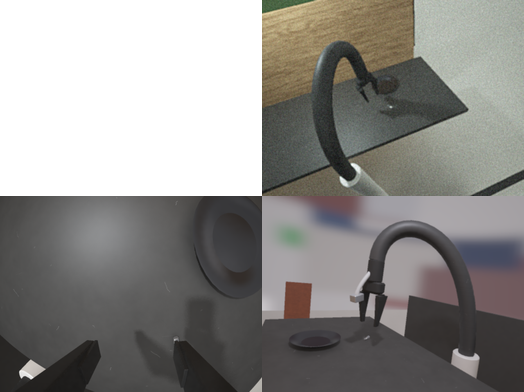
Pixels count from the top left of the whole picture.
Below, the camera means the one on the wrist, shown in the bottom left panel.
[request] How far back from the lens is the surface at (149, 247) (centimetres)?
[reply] 16.4 cm
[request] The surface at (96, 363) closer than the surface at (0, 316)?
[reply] yes
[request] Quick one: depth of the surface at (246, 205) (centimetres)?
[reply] 11.8 cm
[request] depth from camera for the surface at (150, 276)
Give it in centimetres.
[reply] 17.2 cm
